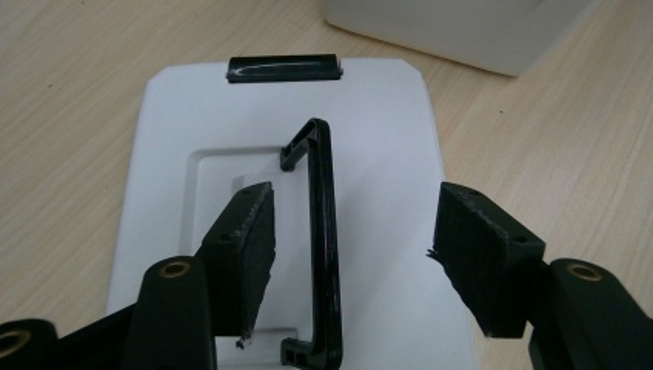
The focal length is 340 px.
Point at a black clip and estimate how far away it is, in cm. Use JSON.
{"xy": [284, 68], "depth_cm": 20.2}
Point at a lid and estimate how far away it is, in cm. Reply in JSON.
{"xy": [385, 116], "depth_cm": 19.6}
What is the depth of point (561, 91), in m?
0.236
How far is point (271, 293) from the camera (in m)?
0.167
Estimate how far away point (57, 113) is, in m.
0.226
